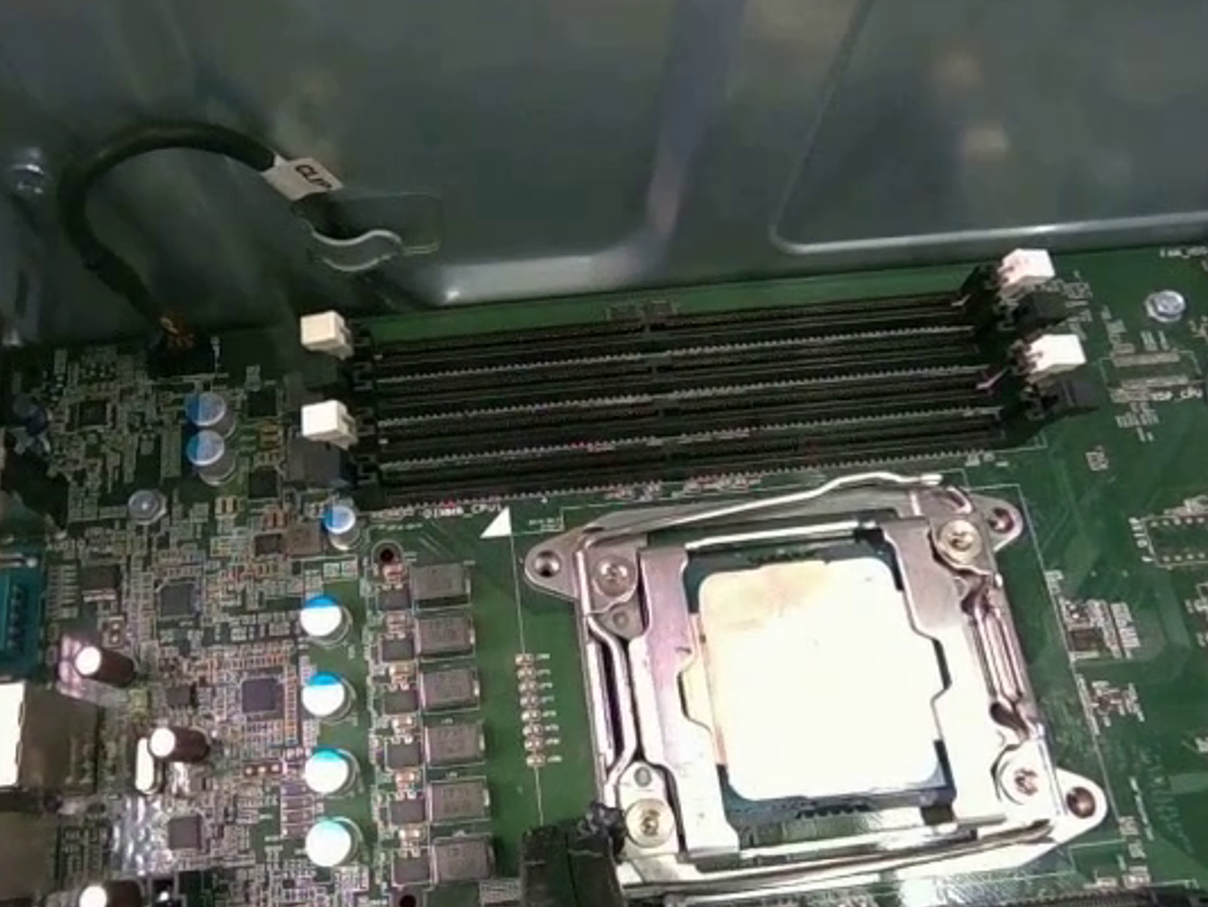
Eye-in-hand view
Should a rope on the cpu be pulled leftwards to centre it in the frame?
Yes.
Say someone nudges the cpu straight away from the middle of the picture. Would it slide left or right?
Right.
